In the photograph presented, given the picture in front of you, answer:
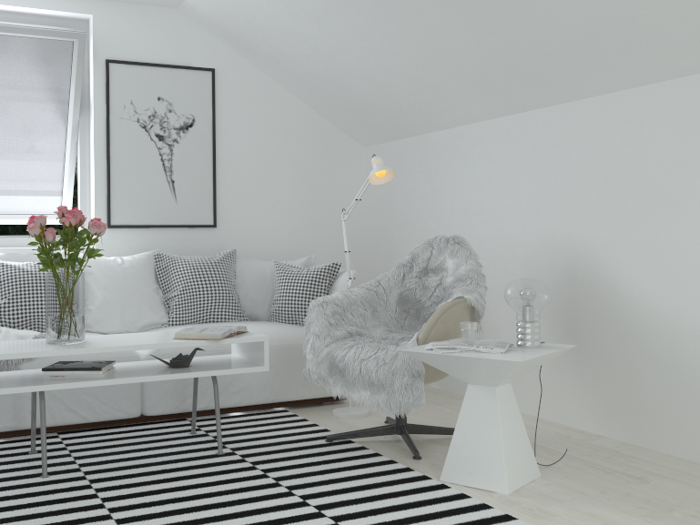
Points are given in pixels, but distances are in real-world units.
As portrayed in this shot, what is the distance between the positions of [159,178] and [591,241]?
2.75 m

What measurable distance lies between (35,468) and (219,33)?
3074mm

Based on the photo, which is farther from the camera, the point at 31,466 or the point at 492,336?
the point at 492,336

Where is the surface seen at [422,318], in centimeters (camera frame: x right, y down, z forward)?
(36, 28, 403)

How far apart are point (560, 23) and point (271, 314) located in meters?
2.36

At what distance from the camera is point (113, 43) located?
505 centimetres

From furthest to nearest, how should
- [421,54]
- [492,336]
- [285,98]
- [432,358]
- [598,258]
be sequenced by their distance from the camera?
1. [285,98]
2. [492,336]
3. [421,54]
4. [598,258]
5. [432,358]

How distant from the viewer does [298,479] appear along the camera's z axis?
3219 millimetres

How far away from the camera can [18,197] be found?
17.2 feet

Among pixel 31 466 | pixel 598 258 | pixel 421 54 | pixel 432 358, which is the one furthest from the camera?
pixel 421 54

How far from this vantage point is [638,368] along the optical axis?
3.71 metres

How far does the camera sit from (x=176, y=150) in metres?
5.25

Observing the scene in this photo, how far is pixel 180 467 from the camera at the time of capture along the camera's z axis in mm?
3404

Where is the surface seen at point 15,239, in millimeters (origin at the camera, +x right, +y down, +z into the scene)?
(-2074, -141, 4944)

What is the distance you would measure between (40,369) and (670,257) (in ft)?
9.28

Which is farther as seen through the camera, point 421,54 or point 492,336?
point 492,336

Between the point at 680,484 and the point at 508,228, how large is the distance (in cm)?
173

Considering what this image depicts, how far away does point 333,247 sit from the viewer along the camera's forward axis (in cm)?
582

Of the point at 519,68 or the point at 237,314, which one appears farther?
the point at 237,314

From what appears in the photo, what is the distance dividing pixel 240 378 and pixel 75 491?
1395 mm

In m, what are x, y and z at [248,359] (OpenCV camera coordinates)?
(-0.49, 0.47, 3.88)

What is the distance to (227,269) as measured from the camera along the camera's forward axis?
4923mm

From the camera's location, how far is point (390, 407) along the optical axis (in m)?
3.49
